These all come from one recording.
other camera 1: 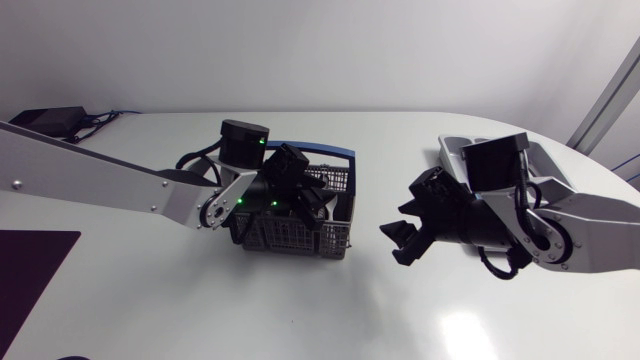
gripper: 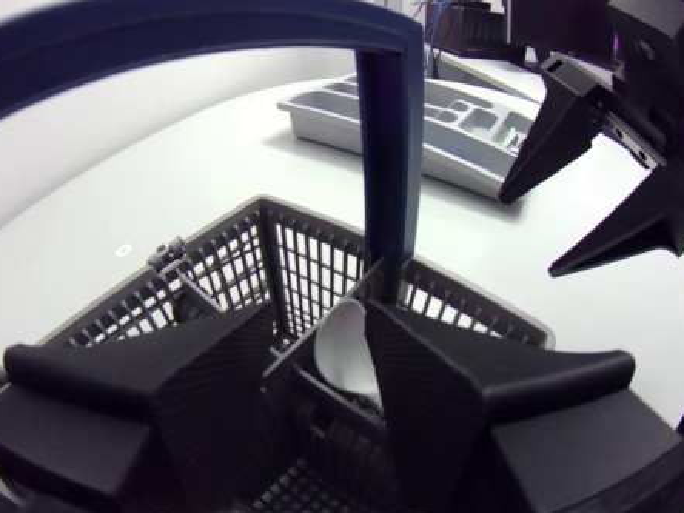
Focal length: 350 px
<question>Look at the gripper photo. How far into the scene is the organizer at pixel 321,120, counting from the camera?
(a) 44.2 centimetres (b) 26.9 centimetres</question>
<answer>a</answer>
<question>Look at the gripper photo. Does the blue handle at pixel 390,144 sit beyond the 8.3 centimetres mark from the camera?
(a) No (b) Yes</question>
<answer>b</answer>
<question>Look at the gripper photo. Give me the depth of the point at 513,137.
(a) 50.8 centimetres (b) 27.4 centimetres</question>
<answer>a</answer>
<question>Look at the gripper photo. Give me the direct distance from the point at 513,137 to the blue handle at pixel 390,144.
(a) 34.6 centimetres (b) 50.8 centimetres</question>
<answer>b</answer>
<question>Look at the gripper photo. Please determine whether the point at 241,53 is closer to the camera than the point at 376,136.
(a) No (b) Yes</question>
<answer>a</answer>
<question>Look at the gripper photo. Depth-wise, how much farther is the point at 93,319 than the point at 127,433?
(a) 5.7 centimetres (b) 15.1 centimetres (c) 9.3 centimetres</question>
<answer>c</answer>
